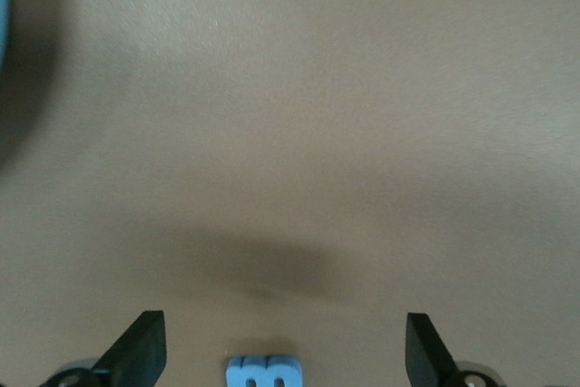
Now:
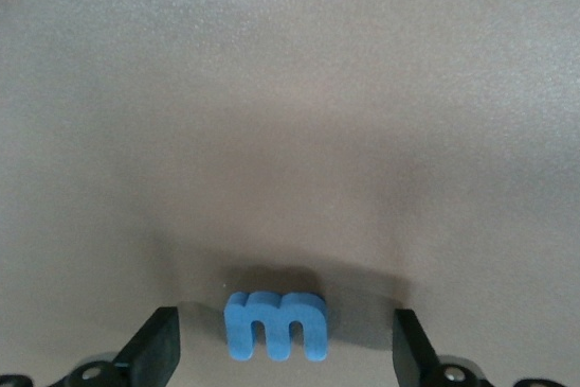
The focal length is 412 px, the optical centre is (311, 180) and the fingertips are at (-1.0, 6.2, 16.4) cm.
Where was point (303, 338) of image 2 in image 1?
out of view
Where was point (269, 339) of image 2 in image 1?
out of view
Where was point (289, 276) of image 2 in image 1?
[274, 343]
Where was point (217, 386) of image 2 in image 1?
out of view
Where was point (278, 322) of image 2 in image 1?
[266, 379]
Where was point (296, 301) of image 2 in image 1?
[279, 362]
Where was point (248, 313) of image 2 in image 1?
[243, 373]
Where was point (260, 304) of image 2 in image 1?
[252, 366]
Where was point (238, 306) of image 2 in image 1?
[236, 368]
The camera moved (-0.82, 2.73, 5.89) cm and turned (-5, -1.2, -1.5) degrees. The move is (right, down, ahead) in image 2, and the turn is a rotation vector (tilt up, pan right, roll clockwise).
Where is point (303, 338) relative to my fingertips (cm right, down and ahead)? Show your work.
Same point in image 1: out of view, so can't triangulate
Depth ≈ 15.6 cm
Right of the camera = (x - centre x) * depth / focal length = (303 - 311) * 15.6 / 412 = -0.3 cm
Down from the camera = (y - centre y) * depth / focal length = (338 - 180) * 15.6 / 412 = 6.0 cm
Offset = (right, down, depth) - fingertips = (-0.3, 6.0, 15.6) - (-1.0, 6.2, 16.4) = (0.7, -0.2, -0.8) cm
Between the fingers? yes
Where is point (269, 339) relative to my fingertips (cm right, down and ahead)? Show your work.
Same point in image 1: out of view, so can't triangulate
Depth ≈ 14.7 cm
Right of the camera = (x - centre x) * depth / focal length = (269 - 311) * 14.7 / 412 = -1.5 cm
Down from the camera = (y - centre y) * depth / focal length = (339 - 180) * 14.7 / 412 = 5.7 cm
Offset = (right, down, depth) - fingertips = (-1.5, 5.7, 14.7) - (-1.0, 6.2, 16.4) = (-0.5, -0.5, -1.7) cm
Between the fingers? yes
